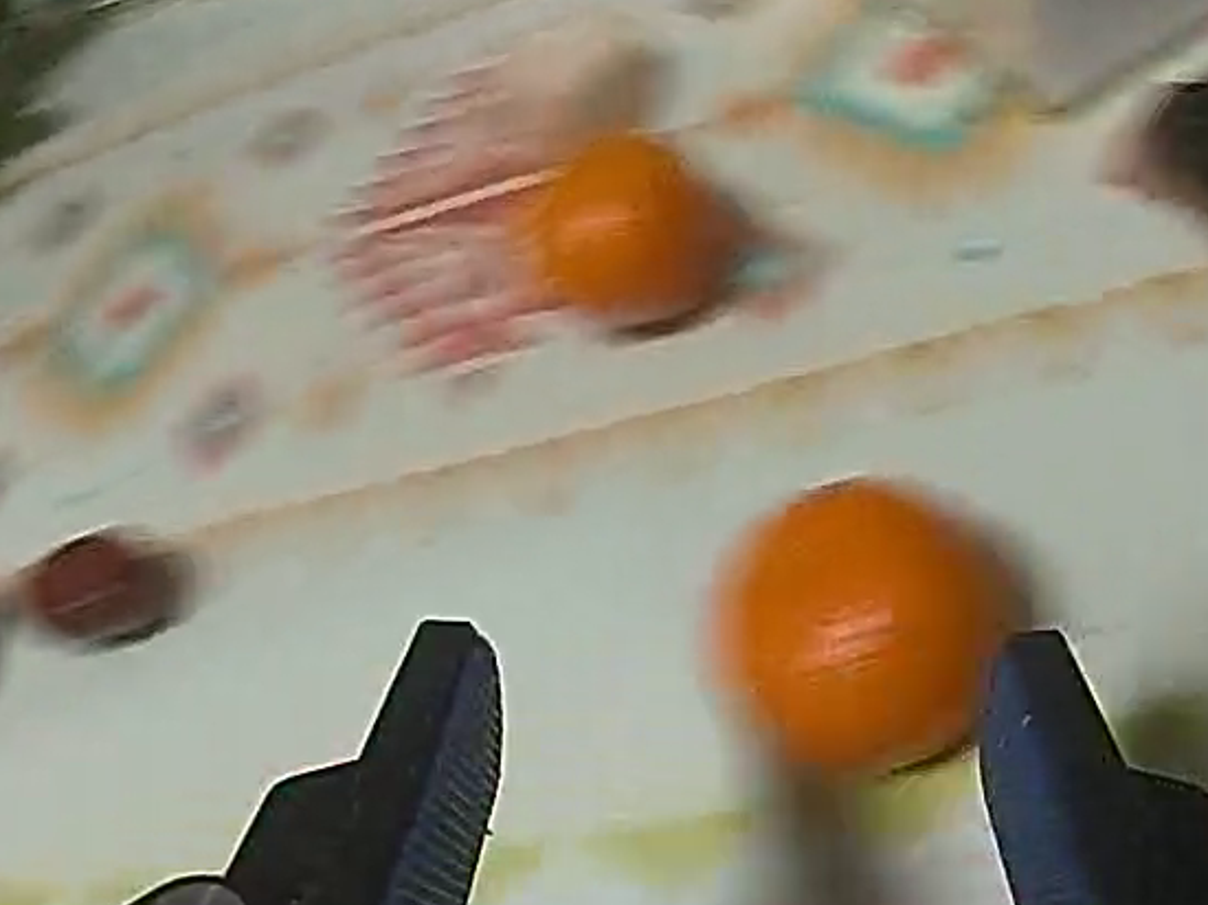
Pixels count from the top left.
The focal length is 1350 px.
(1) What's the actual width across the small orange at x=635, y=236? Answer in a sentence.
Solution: It's about 3.3 cm across.
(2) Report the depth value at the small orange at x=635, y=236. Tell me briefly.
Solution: Around 22.0 cm.
